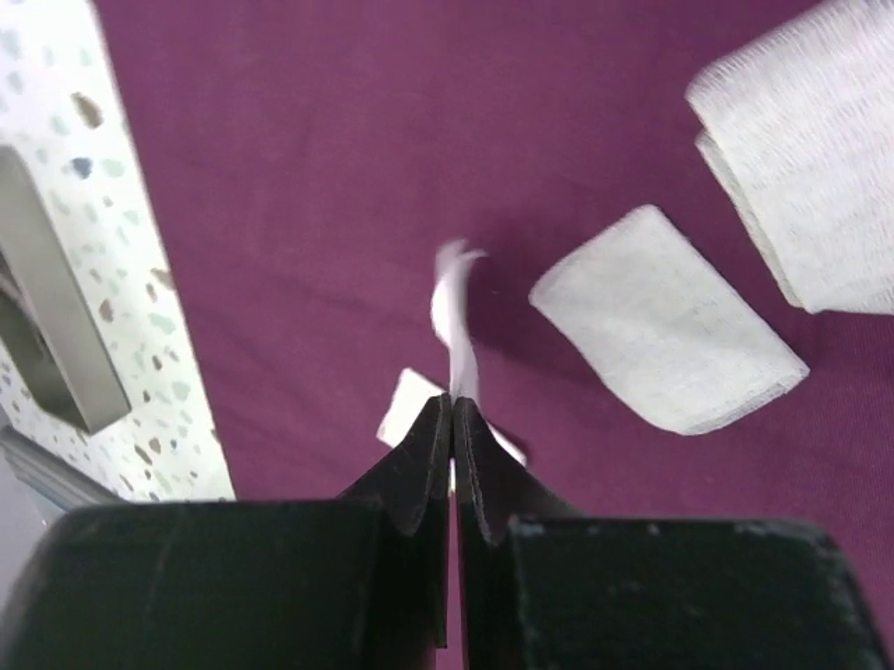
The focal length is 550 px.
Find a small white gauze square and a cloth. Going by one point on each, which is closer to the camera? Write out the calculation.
Small white gauze square: pixel (662, 328), depth ≈ 16.6 cm
Cloth: pixel (321, 140), depth ≈ 20.0 cm
Comparison: 16.6 < 20.0
Closer: small white gauze square
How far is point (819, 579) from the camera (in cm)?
3.1
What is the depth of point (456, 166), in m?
0.178
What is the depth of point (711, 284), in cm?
15.4
